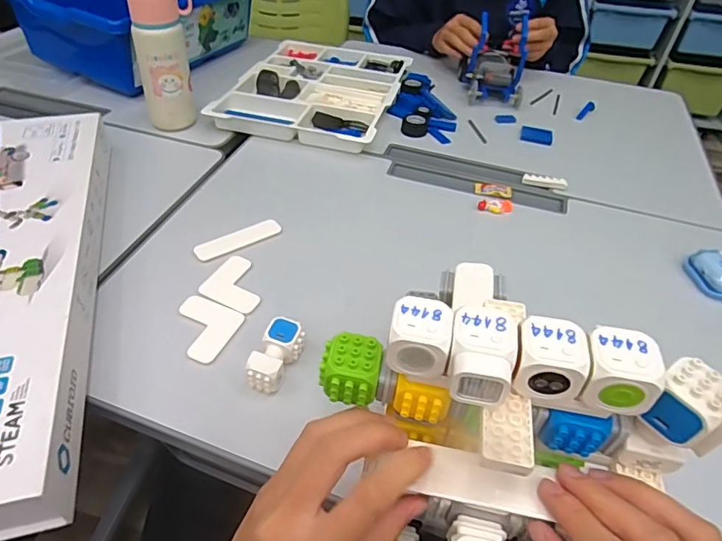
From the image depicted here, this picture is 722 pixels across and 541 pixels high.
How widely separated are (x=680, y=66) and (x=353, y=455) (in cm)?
245.2

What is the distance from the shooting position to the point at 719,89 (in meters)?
2.151

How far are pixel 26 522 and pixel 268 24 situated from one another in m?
1.447

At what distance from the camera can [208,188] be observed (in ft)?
2.143

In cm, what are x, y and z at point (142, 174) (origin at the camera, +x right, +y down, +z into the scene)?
(-29.9, -13.2, 65.6)

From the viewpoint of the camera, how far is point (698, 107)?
2.215 meters

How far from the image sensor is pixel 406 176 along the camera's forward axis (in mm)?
714

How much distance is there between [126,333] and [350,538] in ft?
1.104

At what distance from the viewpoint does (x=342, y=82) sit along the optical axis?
2.914 ft

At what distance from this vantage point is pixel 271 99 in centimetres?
82.0

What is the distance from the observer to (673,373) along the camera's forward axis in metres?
0.252

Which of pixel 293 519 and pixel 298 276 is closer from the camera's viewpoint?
pixel 293 519

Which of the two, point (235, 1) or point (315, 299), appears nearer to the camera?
point (315, 299)

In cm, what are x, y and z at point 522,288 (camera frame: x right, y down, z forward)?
(19.0, 2.1, 60.8)

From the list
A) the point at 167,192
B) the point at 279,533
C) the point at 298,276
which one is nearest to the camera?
the point at 279,533

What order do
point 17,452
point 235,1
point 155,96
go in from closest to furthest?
point 17,452
point 155,96
point 235,1

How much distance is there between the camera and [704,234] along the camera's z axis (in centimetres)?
63.7

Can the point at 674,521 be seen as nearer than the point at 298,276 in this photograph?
Yes

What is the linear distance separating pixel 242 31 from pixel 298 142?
1.429 feet

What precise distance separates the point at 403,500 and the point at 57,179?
529 mm

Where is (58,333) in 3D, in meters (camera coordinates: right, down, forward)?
(-0.248, 0.052, 0.389)

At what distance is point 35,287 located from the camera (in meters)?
0.432

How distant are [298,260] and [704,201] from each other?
1.877ft
